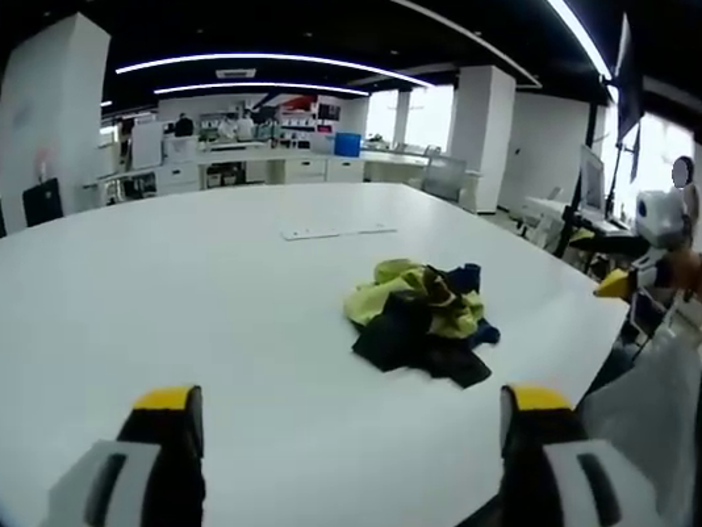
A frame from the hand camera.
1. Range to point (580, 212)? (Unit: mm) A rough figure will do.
672 millimetres
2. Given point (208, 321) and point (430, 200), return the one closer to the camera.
point (208, 321)
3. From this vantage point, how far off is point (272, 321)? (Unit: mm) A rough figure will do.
353 millimetres
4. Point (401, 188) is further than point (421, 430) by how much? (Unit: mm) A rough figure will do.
1057 millimetres
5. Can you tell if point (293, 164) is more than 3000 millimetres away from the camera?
no
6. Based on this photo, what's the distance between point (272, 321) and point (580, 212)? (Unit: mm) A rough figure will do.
955 millimetres
